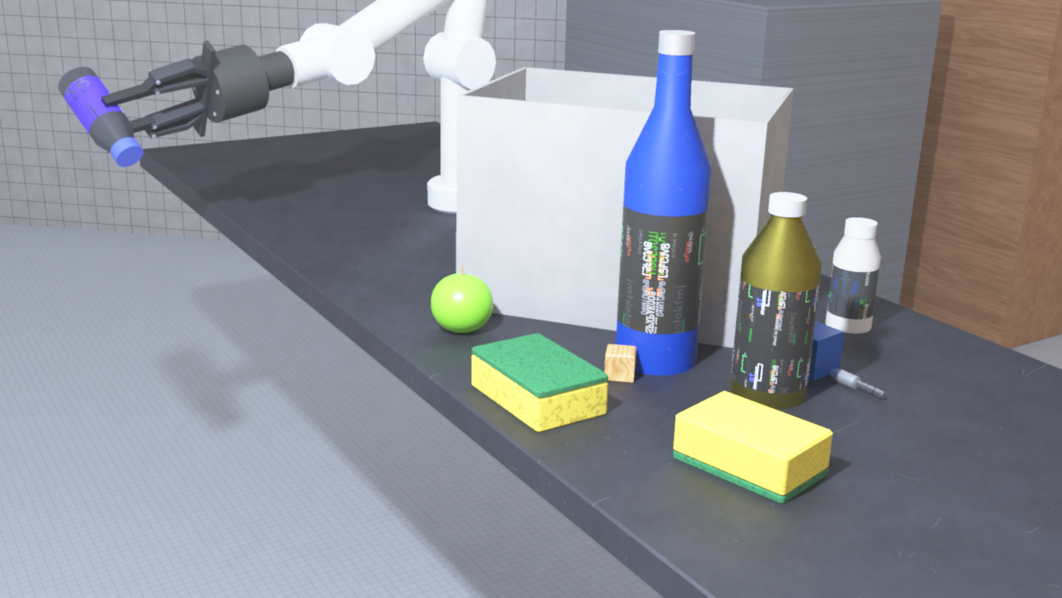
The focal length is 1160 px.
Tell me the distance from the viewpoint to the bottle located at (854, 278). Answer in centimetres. The distance between the lens and the bottle located at (854, 278) is 114.2 centimeters.
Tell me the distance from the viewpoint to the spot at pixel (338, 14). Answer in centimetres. The distance between the lens and the spot at pixel (338, 14) is 338.4 centimeters.
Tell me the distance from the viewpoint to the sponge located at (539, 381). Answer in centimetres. The distance between the lens and the sponge located at (539, 381) is 94.3 centimeters.
